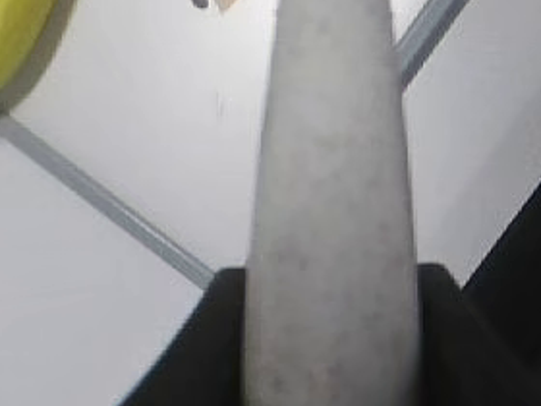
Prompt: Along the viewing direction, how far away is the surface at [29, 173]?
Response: 0.355 m or so.

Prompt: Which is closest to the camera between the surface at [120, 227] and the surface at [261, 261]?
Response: The surface at [261, 261] is closest.

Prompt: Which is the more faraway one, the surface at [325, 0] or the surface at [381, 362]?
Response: The surface at [325, 0] is the farther one.

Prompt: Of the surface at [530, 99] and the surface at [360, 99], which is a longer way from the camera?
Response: The surface at [530, 99] is more distant.

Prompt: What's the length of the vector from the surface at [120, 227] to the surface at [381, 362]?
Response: It comes to 0.262 m.

